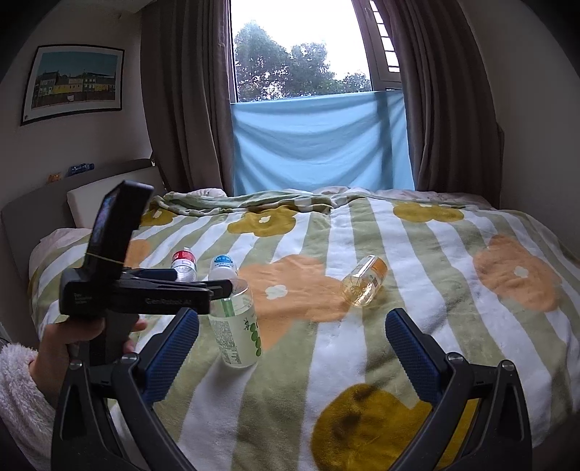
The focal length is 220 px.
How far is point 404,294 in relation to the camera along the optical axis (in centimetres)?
34.6

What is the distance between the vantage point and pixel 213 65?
35.19 inches

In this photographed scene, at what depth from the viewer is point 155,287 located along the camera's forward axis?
13.8cm

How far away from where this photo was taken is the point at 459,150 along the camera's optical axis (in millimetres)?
842

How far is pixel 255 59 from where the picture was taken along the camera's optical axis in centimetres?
102.5

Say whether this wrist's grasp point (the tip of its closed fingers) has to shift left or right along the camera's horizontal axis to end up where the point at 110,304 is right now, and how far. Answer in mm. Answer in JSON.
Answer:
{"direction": "left", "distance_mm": 125}

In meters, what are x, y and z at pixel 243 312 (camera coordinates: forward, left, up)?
(0.249, 0.054, -0.077)

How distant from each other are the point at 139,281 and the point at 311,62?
144.7 cm

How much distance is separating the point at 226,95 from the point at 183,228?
825 mm

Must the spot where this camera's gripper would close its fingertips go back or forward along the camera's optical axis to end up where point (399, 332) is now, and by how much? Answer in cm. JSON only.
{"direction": "back", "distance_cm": 3.3}

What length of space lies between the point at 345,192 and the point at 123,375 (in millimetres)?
941

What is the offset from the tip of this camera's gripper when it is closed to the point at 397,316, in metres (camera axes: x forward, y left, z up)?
(-0.027, -0.054, 0.000)

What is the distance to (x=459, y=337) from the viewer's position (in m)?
0.230

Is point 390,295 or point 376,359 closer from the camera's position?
point 376,359

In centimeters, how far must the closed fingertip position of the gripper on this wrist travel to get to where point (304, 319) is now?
21.6

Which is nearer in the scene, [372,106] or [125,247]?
[125,247]

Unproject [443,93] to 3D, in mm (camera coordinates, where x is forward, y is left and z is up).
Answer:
(725, -780, 784)

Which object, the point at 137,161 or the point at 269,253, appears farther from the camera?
the point at 137,161

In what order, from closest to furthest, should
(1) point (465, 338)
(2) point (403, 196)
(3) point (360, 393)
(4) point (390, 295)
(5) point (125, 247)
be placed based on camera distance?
1. (5) point (125, 247)
2. (3) point (360, 393)
3. (1) point (465, 338)
4. (4) point (390, 295)
5. (2) point (403, 196)

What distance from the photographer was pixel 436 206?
0.603 m

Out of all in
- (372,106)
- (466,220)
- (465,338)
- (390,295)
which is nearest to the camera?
(465,338)

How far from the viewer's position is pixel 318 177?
1.253 meters

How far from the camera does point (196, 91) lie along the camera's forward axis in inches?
36.97

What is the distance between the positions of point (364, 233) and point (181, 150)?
1.149m

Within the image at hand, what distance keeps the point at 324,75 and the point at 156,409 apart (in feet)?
5.010

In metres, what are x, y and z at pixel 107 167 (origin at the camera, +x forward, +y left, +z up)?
(0.836, 0.978, 0.427)

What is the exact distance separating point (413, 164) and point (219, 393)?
1.260 m
